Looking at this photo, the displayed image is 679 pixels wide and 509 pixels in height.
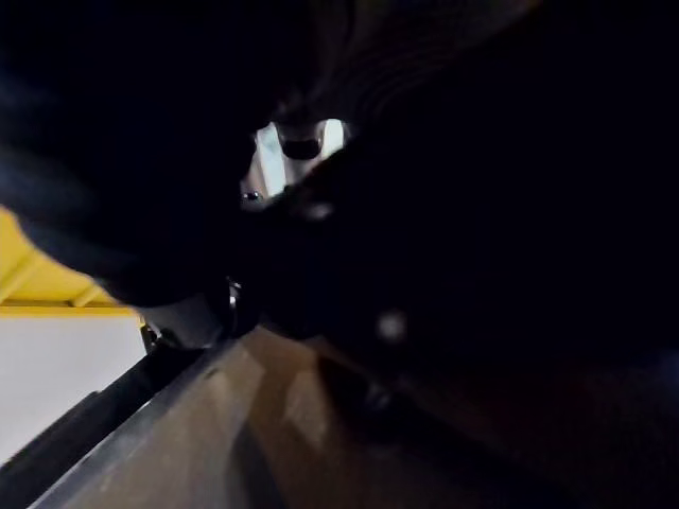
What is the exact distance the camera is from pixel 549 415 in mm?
67

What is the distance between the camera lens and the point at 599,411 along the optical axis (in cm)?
6.3

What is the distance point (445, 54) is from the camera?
71 mm

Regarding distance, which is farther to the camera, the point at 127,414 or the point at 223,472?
the point at 127,414

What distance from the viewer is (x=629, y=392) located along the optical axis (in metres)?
0.064

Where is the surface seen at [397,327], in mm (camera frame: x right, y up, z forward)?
(20, -15, 90)

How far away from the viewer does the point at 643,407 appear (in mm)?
61

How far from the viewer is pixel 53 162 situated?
0.074 meters

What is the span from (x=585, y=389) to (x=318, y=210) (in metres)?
0.071

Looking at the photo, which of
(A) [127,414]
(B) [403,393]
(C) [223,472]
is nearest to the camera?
(B) [403,393]

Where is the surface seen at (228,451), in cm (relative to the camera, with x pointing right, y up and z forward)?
(-3.8, -7.2, 13.4)

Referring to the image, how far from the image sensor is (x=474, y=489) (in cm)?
10.6

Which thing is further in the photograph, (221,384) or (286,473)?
(221,384)

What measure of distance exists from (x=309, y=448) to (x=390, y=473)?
0.078ft

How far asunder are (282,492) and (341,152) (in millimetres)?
97

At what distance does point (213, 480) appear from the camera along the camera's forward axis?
12.7cm

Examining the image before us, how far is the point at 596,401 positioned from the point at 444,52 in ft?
0.250

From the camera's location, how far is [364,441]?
0.305 feet

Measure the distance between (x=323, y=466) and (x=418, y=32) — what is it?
0.107m

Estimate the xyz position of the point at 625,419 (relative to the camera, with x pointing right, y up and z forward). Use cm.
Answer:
(5.5, -2.7, 6.1)

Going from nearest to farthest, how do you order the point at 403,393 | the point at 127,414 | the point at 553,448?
the point at 553,448 → the point at 403,393 → the point at 127,414

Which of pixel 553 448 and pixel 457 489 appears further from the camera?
pixel 457 489
